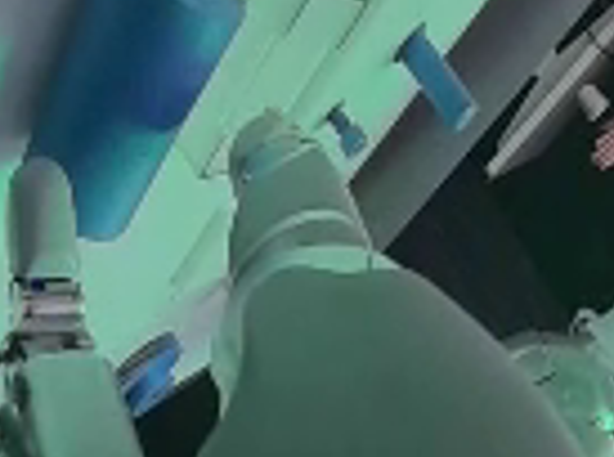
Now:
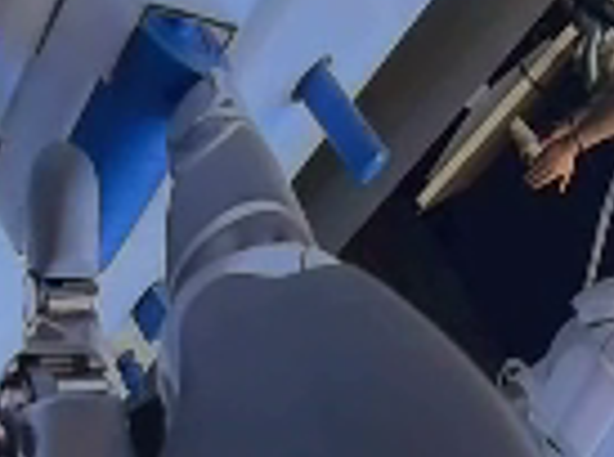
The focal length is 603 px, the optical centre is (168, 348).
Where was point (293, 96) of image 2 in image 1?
[394, 57]
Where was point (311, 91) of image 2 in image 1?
[410, 52]
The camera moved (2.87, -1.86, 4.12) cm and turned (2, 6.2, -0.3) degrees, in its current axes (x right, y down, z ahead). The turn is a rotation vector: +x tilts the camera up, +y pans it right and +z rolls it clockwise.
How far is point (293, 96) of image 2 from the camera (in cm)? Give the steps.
In image 1: (394, 57)
Lens distortion: too large to triangulate
Depth by eye ≈ 24.2 cm
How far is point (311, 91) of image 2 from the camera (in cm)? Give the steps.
In image 1: (410, 52)
Lens distortion: too large to triangulate
Depth by eye ≈ 23.1 cm
